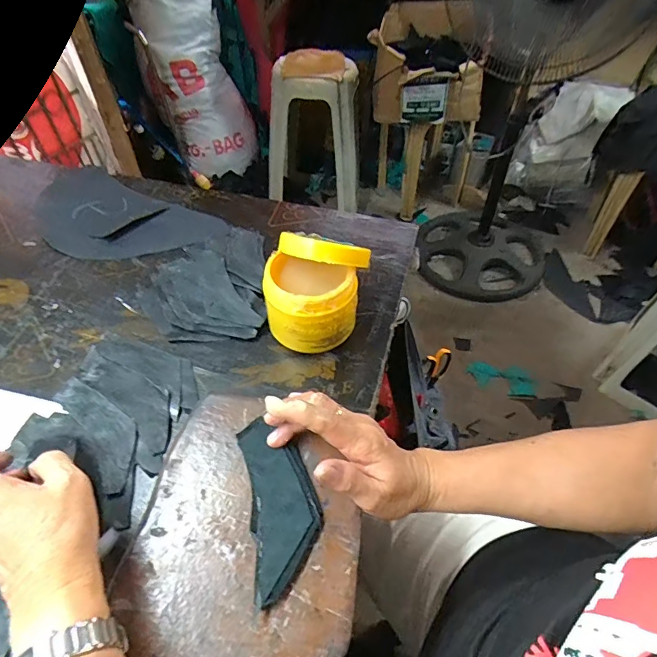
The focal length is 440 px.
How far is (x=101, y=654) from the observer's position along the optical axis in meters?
0.251

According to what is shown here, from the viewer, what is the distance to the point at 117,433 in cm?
41.4

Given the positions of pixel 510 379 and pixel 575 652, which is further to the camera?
pixel 510 379

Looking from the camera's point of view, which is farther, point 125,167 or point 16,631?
point 125,167

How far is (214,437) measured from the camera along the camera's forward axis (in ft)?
1.310

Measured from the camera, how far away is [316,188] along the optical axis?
1.914m

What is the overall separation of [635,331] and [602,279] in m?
0.449

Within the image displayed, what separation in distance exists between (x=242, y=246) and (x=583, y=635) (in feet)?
1.658

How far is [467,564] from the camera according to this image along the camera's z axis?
473 mm

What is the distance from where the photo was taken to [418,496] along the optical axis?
0.363m

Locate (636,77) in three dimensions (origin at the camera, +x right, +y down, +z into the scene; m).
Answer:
(0.925, -0.753, 1.333)

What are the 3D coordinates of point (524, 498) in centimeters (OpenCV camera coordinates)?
(16.0, 13.9, 36.3)

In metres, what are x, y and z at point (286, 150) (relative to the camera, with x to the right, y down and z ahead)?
(-0.165, -0.708, 1.767)

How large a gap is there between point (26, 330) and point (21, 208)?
10.25 inches

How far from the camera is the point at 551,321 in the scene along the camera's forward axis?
1402mm

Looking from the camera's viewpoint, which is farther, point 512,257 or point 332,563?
point 512,257

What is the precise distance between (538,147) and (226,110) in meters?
1.209

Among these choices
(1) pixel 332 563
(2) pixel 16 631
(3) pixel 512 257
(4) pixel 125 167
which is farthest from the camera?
(3) pixel 512 257

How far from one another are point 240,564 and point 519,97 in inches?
52.32

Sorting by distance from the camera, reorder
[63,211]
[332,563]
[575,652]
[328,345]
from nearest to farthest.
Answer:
[575,652], [332,563], [328,345], [63,211]

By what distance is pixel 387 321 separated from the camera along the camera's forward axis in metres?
0.505

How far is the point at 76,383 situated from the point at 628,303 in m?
1.553

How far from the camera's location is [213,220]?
623 millimetres
